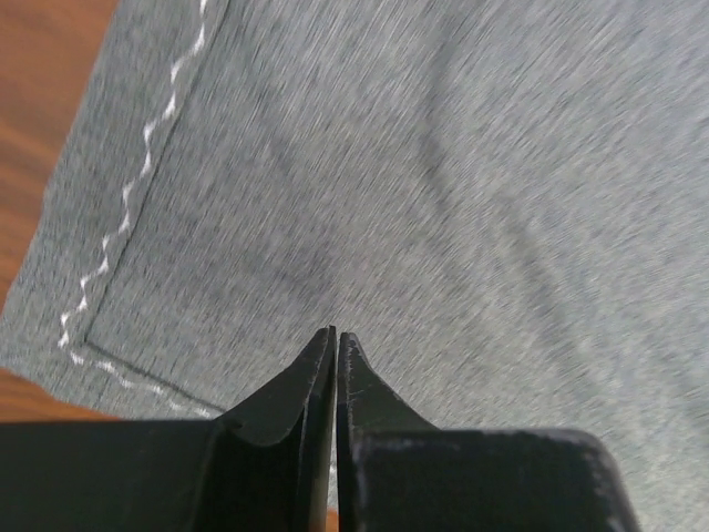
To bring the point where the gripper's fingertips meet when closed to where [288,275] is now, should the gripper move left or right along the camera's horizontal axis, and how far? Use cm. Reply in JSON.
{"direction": "left", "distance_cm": 2.1}

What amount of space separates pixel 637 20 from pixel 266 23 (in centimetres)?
12.9

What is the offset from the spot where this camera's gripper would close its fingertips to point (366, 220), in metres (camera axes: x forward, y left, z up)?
(0.018, -0.010, 0.043)

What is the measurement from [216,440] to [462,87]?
0.151 m

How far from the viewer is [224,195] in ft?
0.516

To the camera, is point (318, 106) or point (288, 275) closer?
point (318, 106)

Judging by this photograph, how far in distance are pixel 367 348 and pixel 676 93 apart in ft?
0.515

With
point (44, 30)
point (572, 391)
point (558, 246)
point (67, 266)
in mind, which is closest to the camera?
point (44, 30)

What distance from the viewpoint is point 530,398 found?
209 millimetres

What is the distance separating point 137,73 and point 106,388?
0.414ft

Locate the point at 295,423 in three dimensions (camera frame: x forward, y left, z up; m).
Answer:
(0.073, 0.011, -0.026)

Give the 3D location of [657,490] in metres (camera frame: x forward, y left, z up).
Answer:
(0.244, -0.169, -0.126)

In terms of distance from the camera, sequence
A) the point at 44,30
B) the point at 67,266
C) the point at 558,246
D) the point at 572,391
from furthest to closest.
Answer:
1. the point at 572,391
2. the point at 558,246
3. the point at 67,266
4. the point at 44,30

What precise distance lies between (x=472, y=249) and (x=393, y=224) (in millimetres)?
35

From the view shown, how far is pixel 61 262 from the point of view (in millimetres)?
159

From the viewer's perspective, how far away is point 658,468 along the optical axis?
0.779 ft

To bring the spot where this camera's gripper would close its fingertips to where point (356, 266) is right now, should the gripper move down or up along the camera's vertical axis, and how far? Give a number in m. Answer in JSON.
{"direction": "up", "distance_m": 0.026}

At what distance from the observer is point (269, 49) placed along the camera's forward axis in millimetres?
141

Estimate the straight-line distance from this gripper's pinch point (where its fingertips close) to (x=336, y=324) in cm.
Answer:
3.3

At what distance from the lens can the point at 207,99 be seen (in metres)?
0.145

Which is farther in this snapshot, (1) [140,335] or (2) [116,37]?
(1) [140,335]

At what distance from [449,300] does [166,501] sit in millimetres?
162

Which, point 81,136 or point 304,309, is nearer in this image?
point 81,136

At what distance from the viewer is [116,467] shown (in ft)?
0.101

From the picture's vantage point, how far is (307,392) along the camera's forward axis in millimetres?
90

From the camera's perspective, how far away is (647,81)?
0.159 metres

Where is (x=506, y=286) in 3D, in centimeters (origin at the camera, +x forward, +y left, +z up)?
(18.4, -6.2, -0.7)
